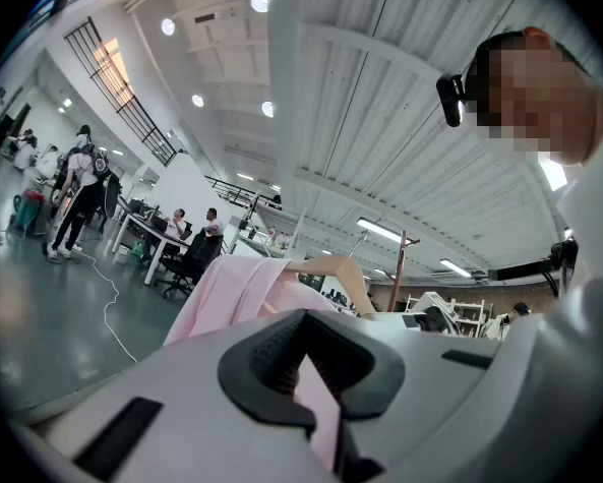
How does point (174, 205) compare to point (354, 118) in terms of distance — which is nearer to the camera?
point (354, 118)

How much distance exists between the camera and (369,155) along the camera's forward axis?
166.0cm

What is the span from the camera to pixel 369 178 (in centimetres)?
204.9

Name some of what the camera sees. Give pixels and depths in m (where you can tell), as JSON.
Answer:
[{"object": "pink shirt", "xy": [235, 294]}, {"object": "ribbed white ceiling", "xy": [388, 122], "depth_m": 1.173}]

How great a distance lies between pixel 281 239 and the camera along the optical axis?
5.518 ft

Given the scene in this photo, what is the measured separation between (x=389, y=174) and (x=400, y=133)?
647 millimetres

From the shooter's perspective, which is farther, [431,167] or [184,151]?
[184,151]

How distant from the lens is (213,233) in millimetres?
2367

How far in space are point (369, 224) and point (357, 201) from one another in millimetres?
480

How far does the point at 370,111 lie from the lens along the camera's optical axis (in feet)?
3.757

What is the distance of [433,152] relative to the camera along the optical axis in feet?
3.952

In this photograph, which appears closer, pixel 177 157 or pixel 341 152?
pixel 341 152

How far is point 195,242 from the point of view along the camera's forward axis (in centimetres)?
231.7

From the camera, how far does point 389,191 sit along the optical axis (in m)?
2.125

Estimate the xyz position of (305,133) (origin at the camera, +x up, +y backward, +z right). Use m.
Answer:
(1.372, -1.707, 0.044)

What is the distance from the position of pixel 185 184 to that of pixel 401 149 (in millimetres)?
6744

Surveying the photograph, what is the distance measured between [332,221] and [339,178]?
1696 millimetres

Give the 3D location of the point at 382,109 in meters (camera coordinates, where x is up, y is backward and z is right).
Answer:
(1.263, -1.073, 0.767)
